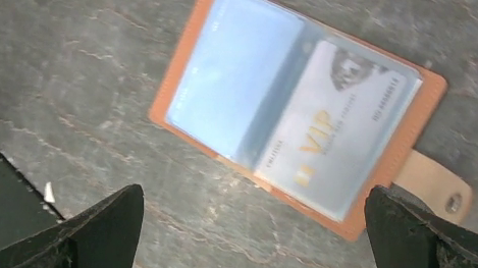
Input: If the gripper must move toward the VIP credit card located at 352,98, should it shift right or left in this view?
Output: right
Input: Suppose the image is cut in two down the middle and only the left piece is saved. Is the VIP credit card located at 352,98 in the saved piece?
Output: no
